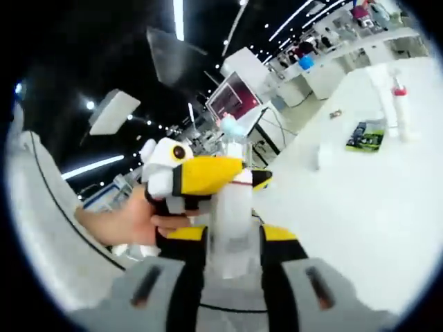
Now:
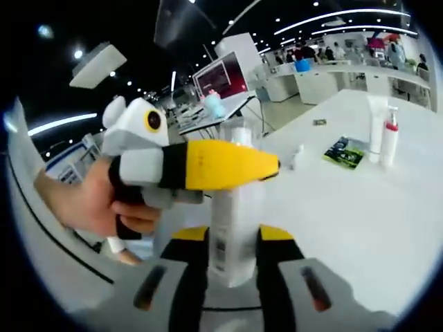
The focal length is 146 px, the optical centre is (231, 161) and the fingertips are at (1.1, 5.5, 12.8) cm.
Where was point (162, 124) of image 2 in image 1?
[187, 154]
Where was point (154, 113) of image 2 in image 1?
[178, 147]
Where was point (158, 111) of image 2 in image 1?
[181, 144]
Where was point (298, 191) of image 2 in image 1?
[327, 189]
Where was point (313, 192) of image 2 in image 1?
[342, 186]
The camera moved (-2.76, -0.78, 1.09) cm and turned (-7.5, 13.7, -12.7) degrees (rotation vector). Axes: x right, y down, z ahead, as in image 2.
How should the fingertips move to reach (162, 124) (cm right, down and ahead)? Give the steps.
Match in image 1: (187, 154)
Lens distortion: too large to triangulate
Depth by eye ≈ 15.1 cm
Right of the camera ≈ -8.0 cm
Down from the camera ≈ -4.3 cm
From the fingertips = (right, down, depth) − fingertips = (-8.0, -4.3, 15.1) − (1.1, 5.5, 12.8) = (-9.1, -9.8, 2.3) cm
Between the fingers? no
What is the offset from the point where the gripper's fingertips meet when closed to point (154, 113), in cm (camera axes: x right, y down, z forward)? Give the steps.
Match in image 1: (178, 147)
Lens distortion: too large to triangulate
Depth by eye ≈ 13.9 cm
Right of the camera ≈ -8.5 cm
Down from the camera ≈ -5.3 cm
From the fingertips = (right, down, depth) − fingertips = (-8.5, -5.3, 13.9) − (1.1, 5.5, 12.8) = (-9.6, -10.8, 1.1) cm
Between the fingers? no
